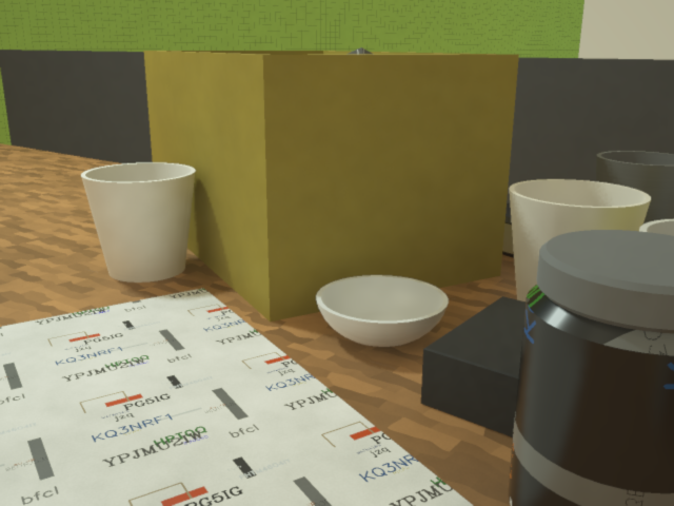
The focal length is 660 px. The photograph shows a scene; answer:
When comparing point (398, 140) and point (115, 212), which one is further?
point (115, 212)

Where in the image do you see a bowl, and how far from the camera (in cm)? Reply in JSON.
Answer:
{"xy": [381, 306], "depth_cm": 44.8}

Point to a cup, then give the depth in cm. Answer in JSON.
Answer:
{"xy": [141, 217], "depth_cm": 49.1}

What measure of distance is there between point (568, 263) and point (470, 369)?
113 mm

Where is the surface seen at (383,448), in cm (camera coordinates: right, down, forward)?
(2.1, 8.9, 30.3)

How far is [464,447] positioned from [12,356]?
265 mm

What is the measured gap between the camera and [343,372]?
374mm

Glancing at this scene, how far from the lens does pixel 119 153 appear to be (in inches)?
55.34

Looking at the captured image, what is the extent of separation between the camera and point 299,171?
16.65 inches

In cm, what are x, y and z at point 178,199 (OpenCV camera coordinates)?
(-12.0, -4.0, 50.4)

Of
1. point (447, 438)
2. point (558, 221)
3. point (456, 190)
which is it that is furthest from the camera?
point (456, 190)

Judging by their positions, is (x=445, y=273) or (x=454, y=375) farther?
(x=445, y=273)

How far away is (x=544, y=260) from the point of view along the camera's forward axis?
0.742 ft

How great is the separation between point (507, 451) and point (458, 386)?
38 millimetres

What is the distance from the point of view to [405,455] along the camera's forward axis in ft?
0.977

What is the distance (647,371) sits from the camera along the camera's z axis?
20.1cm

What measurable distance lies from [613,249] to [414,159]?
0.243m

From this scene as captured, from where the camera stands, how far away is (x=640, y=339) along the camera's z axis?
202mm

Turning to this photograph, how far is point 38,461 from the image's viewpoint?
11.52 inches
